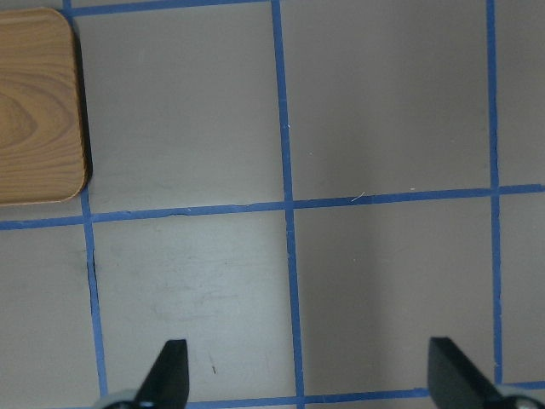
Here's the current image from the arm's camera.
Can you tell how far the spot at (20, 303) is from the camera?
48.0 centimetres

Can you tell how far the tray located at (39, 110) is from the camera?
46.0 centimetres

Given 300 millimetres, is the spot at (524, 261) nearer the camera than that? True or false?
False

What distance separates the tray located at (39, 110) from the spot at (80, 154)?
7.0 centimetres

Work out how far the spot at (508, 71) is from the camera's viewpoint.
45.1 centimetres

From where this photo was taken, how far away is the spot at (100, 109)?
46.2 centimetres

